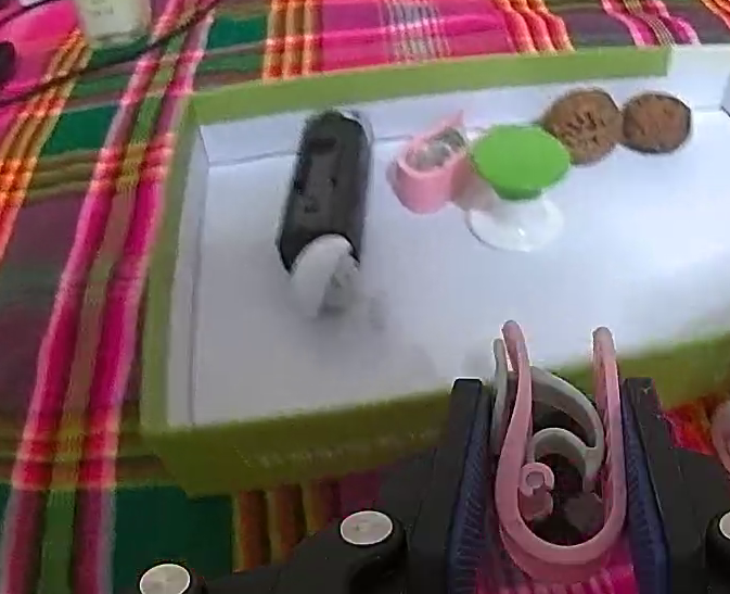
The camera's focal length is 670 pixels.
**Compared with the point at (16, 300), is the point at (286, 40) farther from the camera? Reply YES or NO.**
YES

**Quick sanity check: the point at (372, 104) more than 40 centimetres out from the camera? Reply YES or NO.**
NO

**Could you tell me how far apart the point at (648, 488) and the point at (372, 104) really are?**
The distance of the point at (648, 488) from the point at (372, 104) is about 20.3 centimetres.

**Which sits further from the lens, the point at (186, 351) or the point at (648, 488)?**
Between the point at (648, 488) and the point at (186, 351), the object deeper in the scene is the point at (186, 351).

**What is the depth value of the point at (677, 503)?**
The z-distance from the camera to the point at (677, 503) is 7.8 centimetres.

**What depth does the camera see the point at (68, 494) at?**
The distance between the lens and the point at (68, 494) is 18.3 centimetres.

**Tell me how far it is between the point at (16, 300) and the point at (677, 503).**
distance from the point at (16, 300) to the point at (677, 503) is roughly 23.7 centimetres

**Give me the direct distance from the point at (186, 351) to the point at (286, 40).**
Straight-line distance, the point at (186, 351) to the point at (286, 40): 20.1 centimetres.

